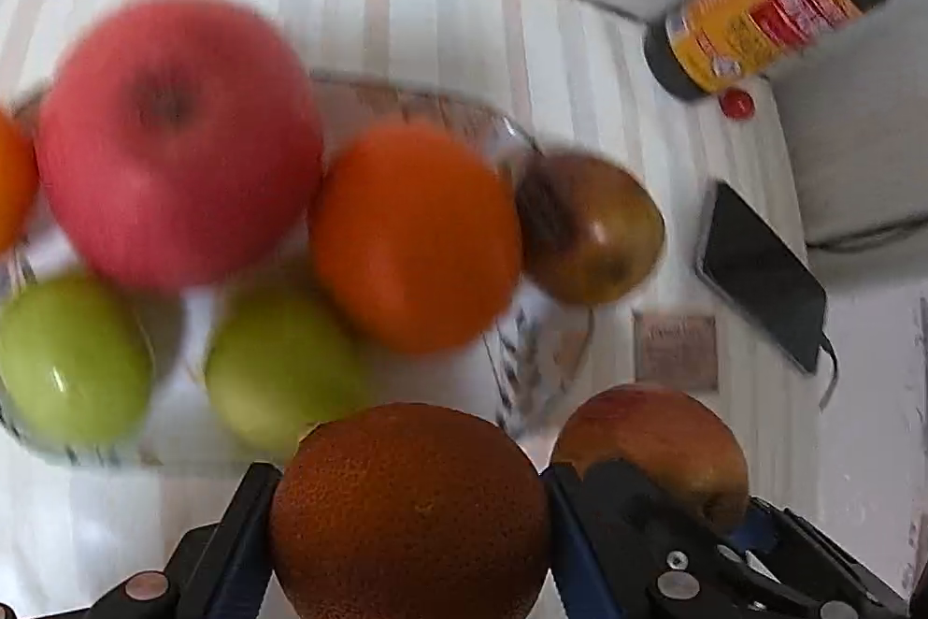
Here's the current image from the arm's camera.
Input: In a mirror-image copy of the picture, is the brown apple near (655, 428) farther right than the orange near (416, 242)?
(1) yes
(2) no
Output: 2
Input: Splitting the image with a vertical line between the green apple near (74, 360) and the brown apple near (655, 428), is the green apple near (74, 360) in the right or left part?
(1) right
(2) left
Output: 2
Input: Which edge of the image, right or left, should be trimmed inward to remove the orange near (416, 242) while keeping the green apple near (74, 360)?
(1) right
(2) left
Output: 1
